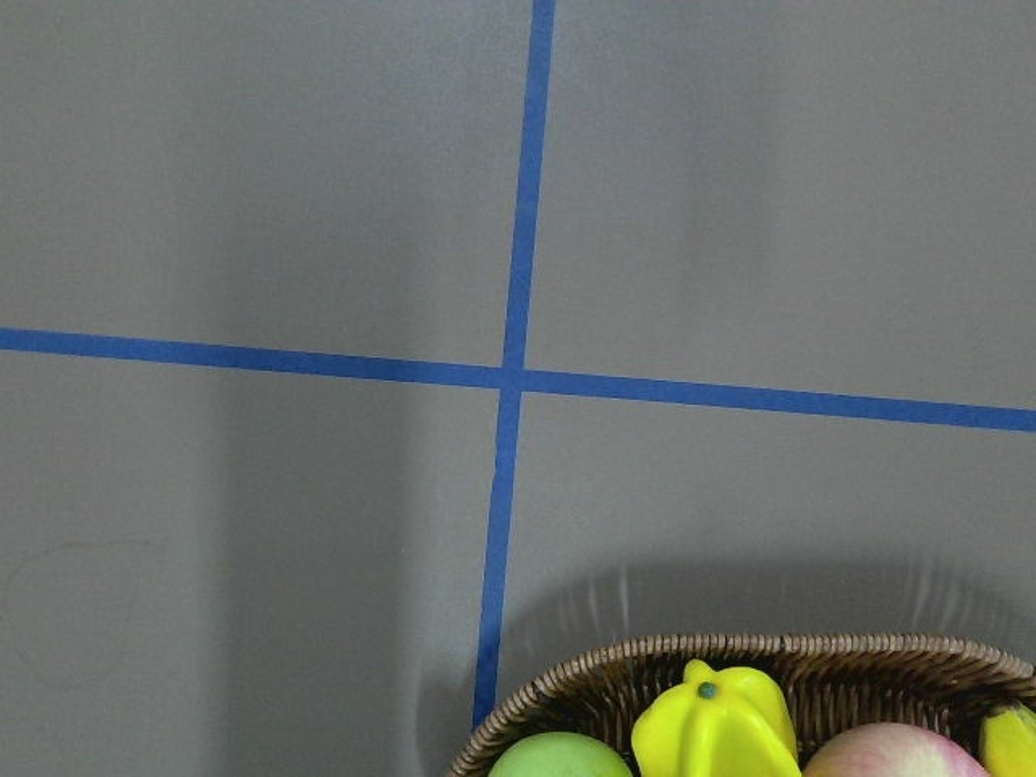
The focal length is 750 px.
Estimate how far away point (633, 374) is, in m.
0.341
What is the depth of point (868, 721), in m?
0.338
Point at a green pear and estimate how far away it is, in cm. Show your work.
Location: (559, 753)
Edges: (504, 754), (617, 754)
Span in pixels = 617 − 504 = 113 px
Actual span ≈ 4.6 cm
Depth = focal length × actual span ÷ span in pixels = 750 × 4.6 ÷ 113 = 30.5 cm
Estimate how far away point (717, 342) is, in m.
0.341
